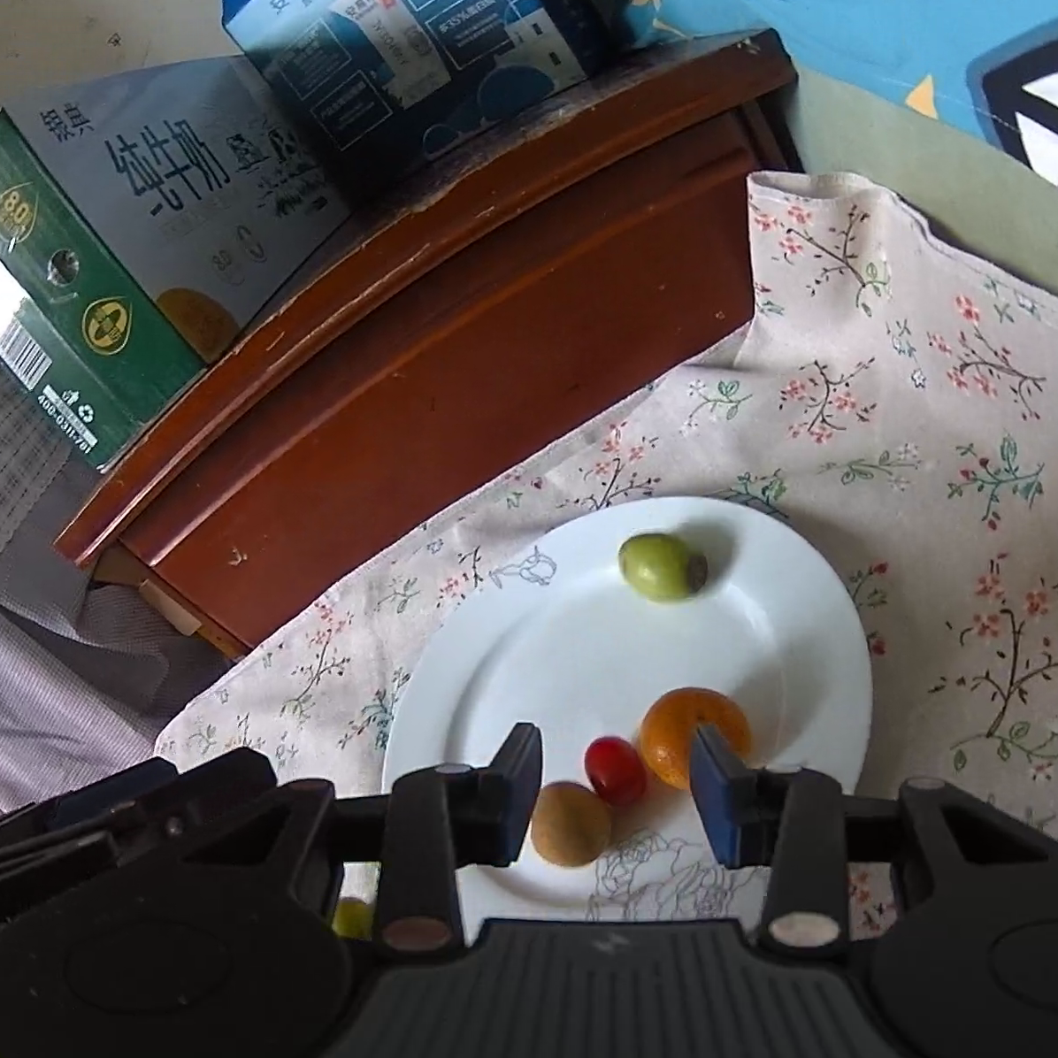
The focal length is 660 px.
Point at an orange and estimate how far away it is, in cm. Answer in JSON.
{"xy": [664, 734], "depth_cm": 20.3}
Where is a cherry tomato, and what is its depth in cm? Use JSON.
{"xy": [616, 774], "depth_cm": 21.4}
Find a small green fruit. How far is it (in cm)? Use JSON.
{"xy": [660, 567], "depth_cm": 25.9}
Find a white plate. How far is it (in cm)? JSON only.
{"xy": [556, 647], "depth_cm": 28.2}
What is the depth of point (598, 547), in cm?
29.7
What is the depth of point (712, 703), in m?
0.204
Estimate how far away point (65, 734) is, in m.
0.468
